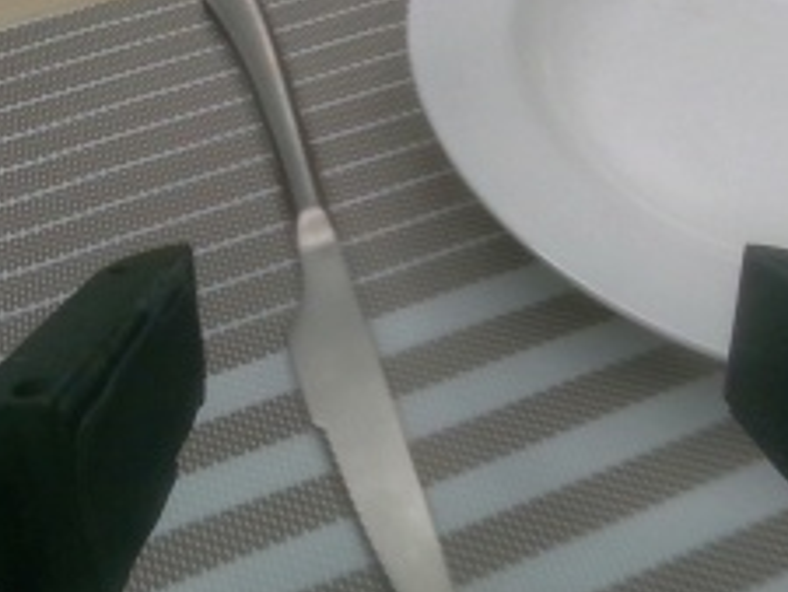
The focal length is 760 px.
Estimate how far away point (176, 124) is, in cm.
23.7
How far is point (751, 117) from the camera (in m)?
0.23
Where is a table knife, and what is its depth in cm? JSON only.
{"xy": [341, 348], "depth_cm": 19.4}
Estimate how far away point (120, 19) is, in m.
0.26
